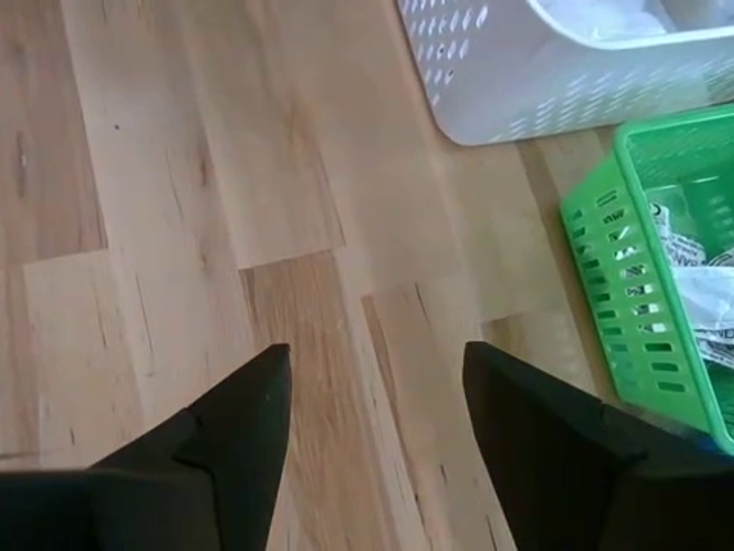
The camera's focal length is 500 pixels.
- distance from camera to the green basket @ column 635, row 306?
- Around 180 mm.
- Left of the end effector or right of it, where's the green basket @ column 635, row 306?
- Right, as far as I can tell.
